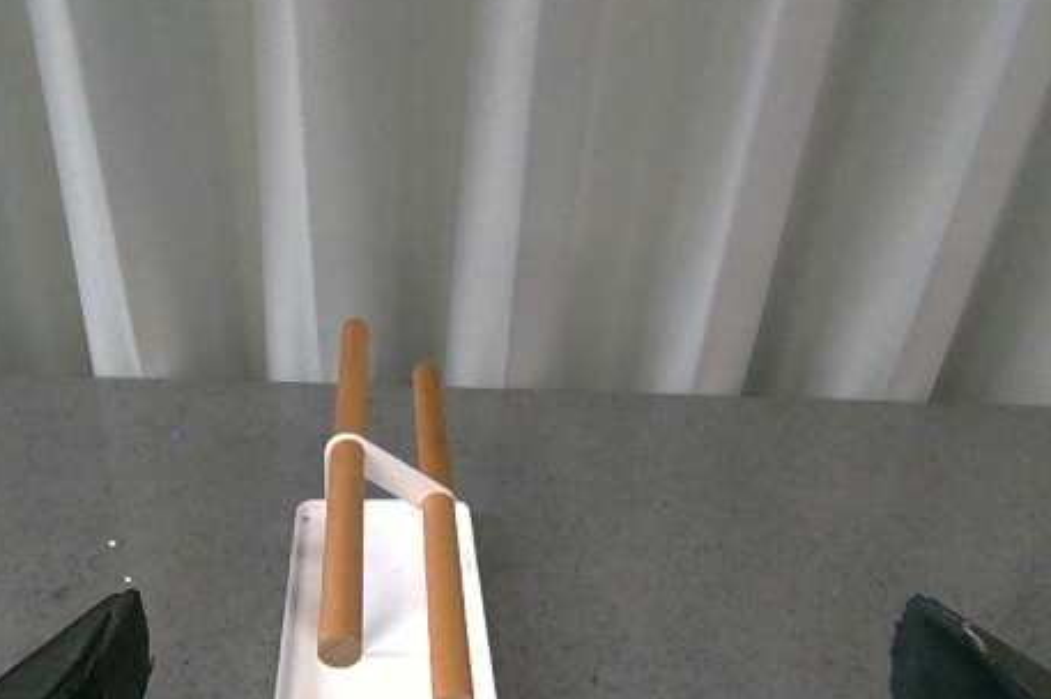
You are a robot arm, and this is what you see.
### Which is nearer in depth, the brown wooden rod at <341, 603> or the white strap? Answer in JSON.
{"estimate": "brown wooden rod"}

